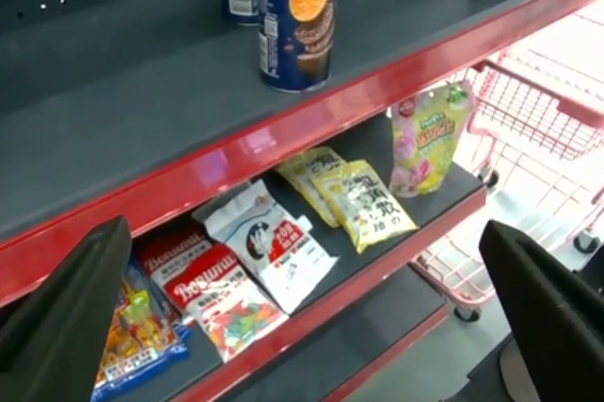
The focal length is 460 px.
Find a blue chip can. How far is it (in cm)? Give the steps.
Position in the image: (297, 18)
Edges: (260, 45), (332, 45)
Size in the image = 332 − 260 = 72 px
Real size ≈ 6.2 cm
Distance from the camera = focal length × real size / size in the image = 460 × 6.2 / 72 = 39.6 cm
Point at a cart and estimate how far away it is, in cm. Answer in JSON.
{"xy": [594, 106], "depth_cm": 73.9}
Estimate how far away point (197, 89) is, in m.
0.415
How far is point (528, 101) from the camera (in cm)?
82.2
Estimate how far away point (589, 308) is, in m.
0.097
